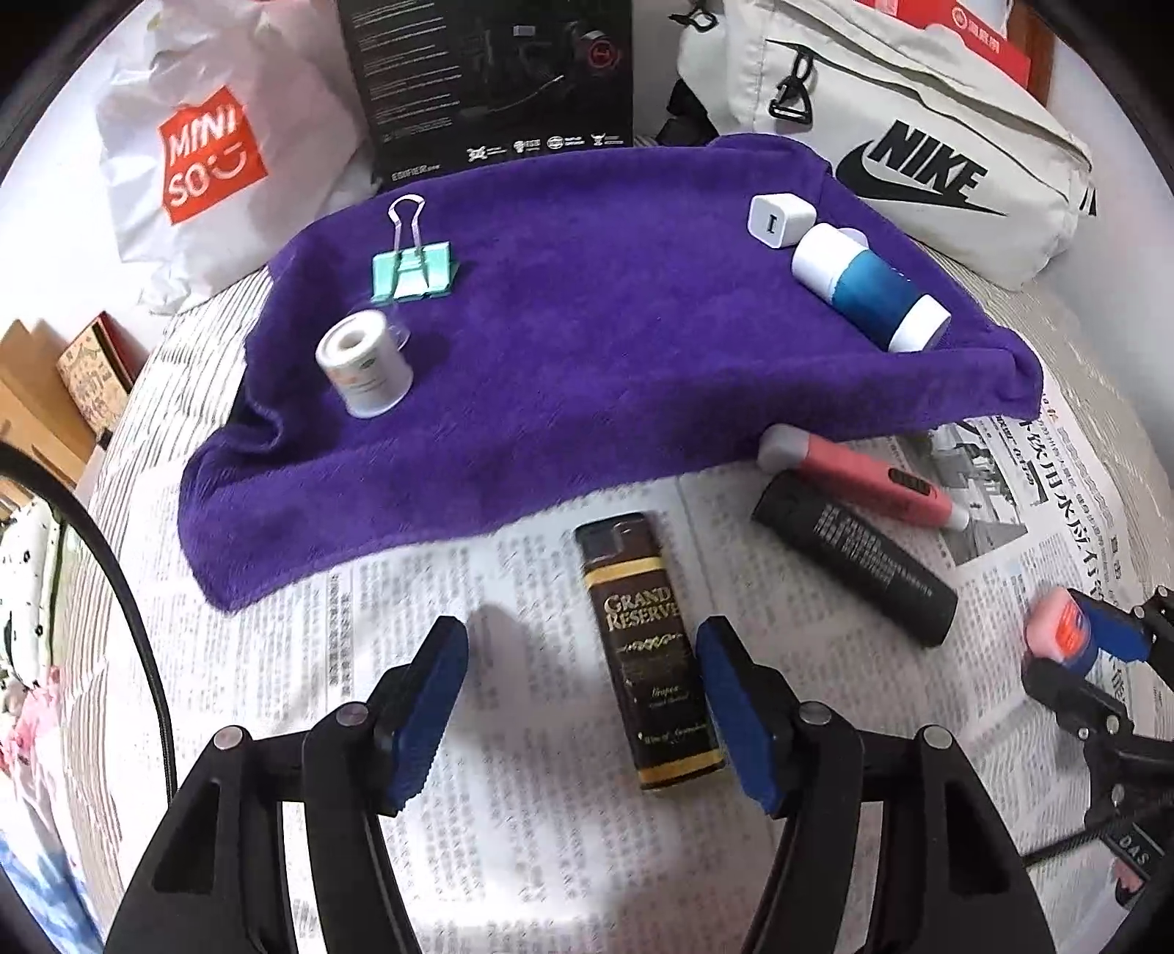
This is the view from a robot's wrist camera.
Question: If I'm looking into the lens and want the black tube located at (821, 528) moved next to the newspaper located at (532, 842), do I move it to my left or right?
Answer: right

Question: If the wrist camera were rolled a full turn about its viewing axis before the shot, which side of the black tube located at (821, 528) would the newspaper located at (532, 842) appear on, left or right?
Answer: left

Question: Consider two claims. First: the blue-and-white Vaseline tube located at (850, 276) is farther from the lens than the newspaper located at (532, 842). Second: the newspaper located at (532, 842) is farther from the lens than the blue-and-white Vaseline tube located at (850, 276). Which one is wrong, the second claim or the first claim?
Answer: the second claim

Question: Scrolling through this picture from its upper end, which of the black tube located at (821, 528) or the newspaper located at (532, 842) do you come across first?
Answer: the black tube

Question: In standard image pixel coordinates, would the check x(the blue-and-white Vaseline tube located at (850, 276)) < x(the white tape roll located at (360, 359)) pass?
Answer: no

